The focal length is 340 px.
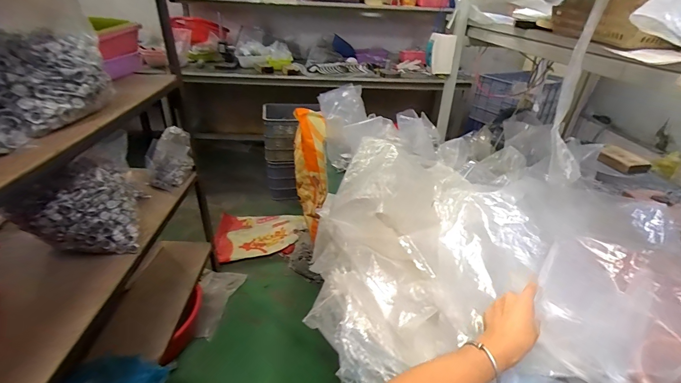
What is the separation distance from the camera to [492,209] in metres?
0.650

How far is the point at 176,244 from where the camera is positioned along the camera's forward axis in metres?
1.590

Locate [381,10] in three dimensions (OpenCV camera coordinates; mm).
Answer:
(294, -1314, 2446)

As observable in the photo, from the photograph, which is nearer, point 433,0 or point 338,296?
point 338,296

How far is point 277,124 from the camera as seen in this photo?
208.4cm

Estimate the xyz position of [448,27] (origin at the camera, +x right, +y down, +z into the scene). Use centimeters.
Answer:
(36.6, -55.6, 114.1)

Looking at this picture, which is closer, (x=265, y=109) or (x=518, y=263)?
(x=518, y=263)

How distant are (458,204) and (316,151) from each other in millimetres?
916

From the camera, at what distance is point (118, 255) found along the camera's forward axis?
96.0cm

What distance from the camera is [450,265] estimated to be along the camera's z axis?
24.30 inches

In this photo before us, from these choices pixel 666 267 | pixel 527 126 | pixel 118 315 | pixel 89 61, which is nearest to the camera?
pixel 666 267

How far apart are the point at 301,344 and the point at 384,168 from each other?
2.716 ft

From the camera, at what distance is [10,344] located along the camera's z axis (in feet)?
2.298

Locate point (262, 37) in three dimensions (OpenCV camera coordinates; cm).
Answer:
(-54.1, -106.1, 232.9)

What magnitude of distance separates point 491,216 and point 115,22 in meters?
1.121

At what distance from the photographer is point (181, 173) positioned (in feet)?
4.212

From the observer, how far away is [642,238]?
0.667 metres

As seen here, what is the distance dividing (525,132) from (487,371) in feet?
2.626

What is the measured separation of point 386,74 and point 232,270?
1645 millimetres

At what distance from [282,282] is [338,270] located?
1020mm

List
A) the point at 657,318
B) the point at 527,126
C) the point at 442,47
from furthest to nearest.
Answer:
the point at 442,47
the point at 527,126
the point at 657,318

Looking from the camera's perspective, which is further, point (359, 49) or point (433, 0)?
point (359, 49)

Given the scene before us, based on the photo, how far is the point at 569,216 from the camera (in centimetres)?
69.2
